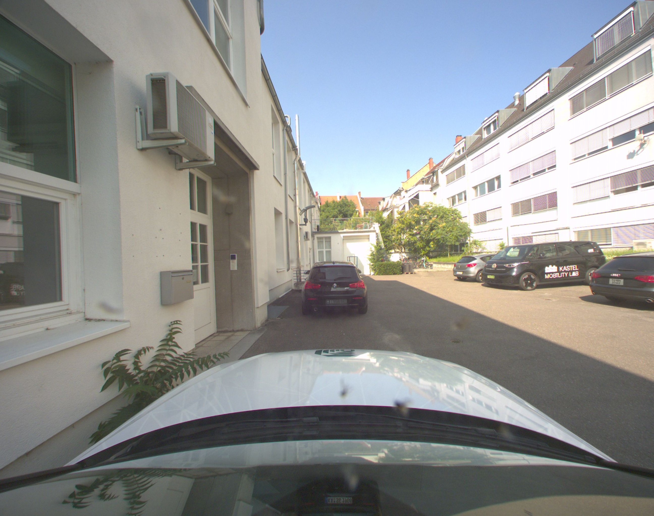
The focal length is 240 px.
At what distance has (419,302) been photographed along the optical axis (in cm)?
790

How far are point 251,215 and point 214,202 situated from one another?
30.8 inches

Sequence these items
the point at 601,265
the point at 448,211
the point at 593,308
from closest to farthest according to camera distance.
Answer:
the point at 593,308
the point at 601,265
the point at 448,211

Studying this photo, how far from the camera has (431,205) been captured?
29.1 metres

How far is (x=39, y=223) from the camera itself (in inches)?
82.9

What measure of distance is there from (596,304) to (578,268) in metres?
4.31

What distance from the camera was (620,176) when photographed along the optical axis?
47.9 feet

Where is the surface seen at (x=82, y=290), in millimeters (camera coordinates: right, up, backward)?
(-2096, -280, -2063)

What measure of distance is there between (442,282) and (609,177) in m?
12.9

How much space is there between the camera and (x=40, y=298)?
7.37 ft

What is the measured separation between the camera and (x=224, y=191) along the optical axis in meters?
5.19

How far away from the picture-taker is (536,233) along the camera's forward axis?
20092mm

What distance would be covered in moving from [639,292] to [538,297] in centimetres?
250

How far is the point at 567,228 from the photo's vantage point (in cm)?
1757

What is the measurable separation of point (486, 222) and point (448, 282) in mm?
17040

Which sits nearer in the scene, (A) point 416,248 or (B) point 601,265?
(B) point 601,265

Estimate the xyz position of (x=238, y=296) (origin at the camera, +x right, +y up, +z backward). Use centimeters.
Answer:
(-197, -83, -520)

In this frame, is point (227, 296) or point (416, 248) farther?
point (416, 248)

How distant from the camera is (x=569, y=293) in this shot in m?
8.66

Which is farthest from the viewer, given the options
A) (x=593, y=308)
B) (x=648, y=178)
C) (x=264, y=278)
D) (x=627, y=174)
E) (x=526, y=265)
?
(x=627, y=174)

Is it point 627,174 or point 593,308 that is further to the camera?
point 627,174

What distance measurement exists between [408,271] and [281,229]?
13165 mm

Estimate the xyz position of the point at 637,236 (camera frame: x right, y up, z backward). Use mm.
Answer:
(17283, 1136, -13815)
